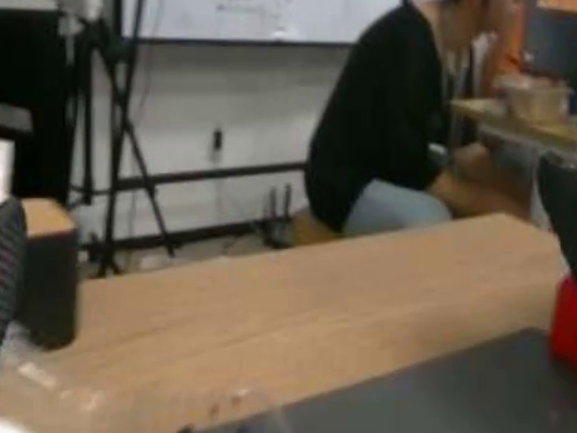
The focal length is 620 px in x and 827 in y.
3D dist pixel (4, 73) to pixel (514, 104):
1.78 m
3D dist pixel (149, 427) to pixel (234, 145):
2.55 m
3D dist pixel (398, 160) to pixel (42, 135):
1.29 m
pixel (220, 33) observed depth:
2.52 m
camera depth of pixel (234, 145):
2.94 m
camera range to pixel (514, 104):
1.61 m
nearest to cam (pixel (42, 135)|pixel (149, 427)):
pixel (149, 427)
